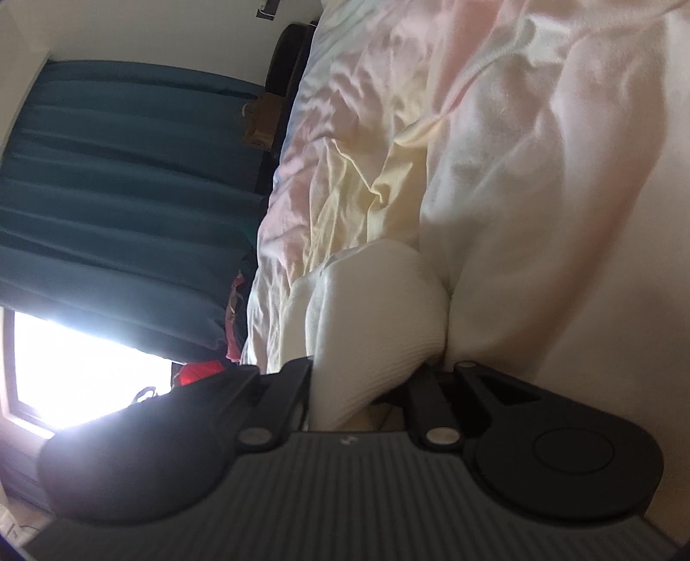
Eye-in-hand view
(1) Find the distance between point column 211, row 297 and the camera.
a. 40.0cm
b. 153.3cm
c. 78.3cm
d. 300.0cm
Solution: b.
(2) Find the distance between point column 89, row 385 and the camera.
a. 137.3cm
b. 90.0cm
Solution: a.
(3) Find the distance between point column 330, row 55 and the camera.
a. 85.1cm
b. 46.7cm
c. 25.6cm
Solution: b.
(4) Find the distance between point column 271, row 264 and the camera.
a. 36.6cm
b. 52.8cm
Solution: b.
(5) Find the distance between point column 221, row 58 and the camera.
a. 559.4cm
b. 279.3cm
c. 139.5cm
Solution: c.
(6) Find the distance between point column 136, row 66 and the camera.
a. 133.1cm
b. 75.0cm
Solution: a.
